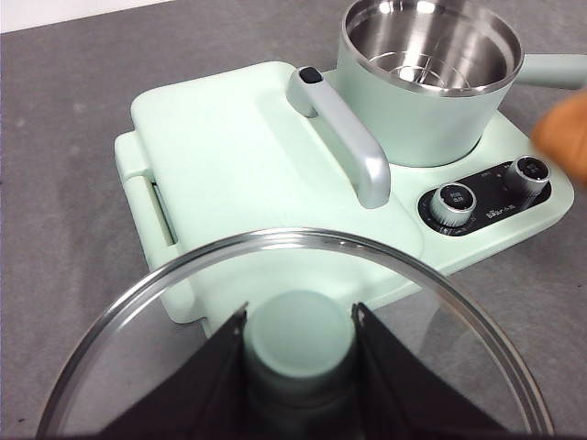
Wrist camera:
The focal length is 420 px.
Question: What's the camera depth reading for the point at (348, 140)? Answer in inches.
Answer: 12.1 inches.

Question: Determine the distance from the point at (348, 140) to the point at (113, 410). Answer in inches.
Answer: 9.1 inches.

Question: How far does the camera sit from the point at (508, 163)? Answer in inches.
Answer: 15.4 inches.

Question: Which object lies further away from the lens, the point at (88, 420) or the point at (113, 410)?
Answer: The point at (113, 410).

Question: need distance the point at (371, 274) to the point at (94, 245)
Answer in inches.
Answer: 10.2 inches.

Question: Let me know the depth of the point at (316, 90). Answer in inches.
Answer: 13.2 inches.

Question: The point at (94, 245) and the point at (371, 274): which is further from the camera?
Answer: The point at (94, 245).

